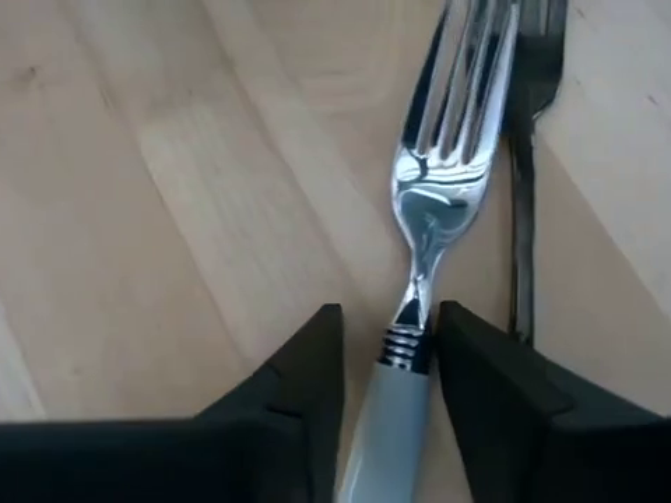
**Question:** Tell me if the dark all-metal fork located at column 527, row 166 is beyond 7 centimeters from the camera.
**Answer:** Yes

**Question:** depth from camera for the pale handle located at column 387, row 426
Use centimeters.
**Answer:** 9.5

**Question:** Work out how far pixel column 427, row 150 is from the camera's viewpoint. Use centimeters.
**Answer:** 10.2

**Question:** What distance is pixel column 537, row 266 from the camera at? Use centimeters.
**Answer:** 10.1

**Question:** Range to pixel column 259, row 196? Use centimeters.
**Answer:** 11.0

